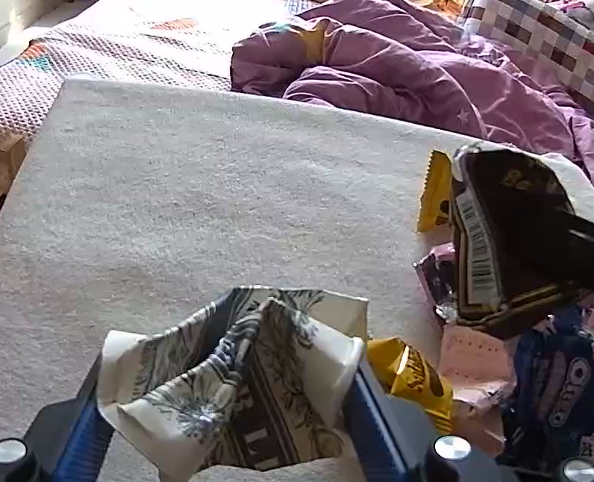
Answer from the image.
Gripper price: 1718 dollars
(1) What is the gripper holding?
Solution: It is holding a crumpled cream wrapper with a dark floral print.
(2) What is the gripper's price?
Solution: The gripper's price is 1718 dollars.
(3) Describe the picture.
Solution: A gripper holds a crumpled printed wrapper over a pale cloth-covered surface, with more wrappers piled on the right and rumpled bedding behind.
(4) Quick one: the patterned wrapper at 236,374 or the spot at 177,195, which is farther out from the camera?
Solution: the spot at 177,195
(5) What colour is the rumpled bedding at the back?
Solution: Purple
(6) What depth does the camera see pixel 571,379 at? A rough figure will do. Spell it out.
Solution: nineteen centimetres
